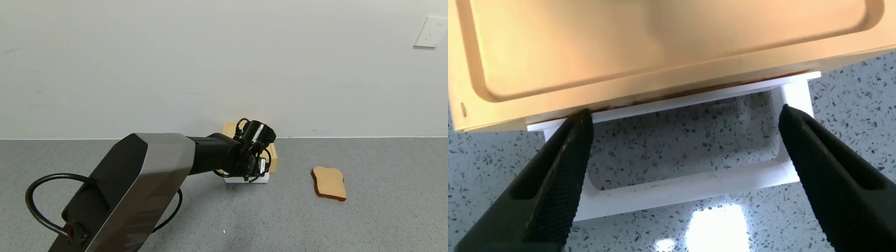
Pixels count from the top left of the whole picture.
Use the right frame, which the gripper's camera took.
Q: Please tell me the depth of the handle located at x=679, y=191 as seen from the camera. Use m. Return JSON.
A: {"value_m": 0.133}
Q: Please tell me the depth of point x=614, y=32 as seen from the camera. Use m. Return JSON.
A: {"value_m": 0.101}
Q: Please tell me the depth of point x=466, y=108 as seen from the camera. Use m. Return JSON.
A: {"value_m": 0.095}
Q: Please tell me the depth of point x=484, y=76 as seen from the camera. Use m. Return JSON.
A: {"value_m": 0.099}
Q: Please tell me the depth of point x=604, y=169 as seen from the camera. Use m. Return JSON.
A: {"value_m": 0.173}
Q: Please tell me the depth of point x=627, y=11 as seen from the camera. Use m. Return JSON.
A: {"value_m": 0.102}
